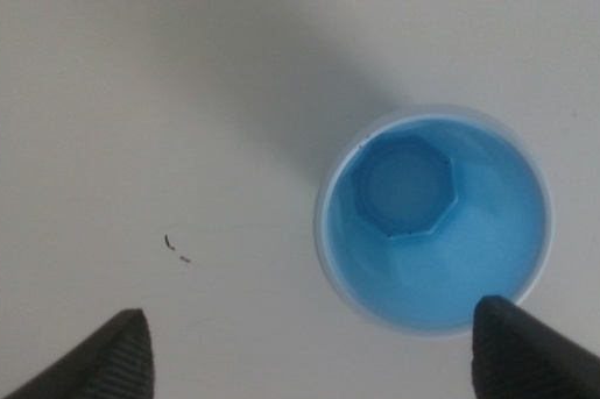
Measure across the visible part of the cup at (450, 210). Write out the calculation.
True span ≈ 7.3 cm
Opposite edges: (329, 279), (534, 163)
Span in the image = √((534 − 329)² + (279 − 163)²) = 236 px
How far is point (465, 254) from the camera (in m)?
0.195
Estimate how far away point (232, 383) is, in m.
0.257
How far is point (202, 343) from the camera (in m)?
0.254
